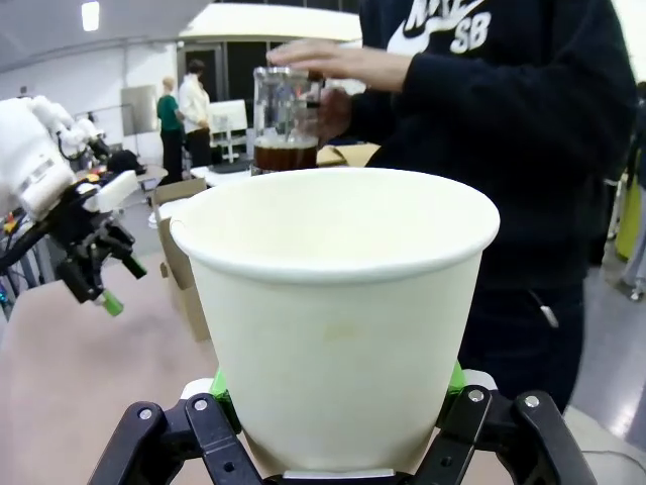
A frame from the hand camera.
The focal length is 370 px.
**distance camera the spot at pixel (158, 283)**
Roughly 71 cm.

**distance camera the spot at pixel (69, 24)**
Roughly 305 cm.

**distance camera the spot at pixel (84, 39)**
Roughly 391 cm.

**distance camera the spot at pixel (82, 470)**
Roughly 29 cm.

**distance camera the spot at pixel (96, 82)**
Roughly 470 cm.

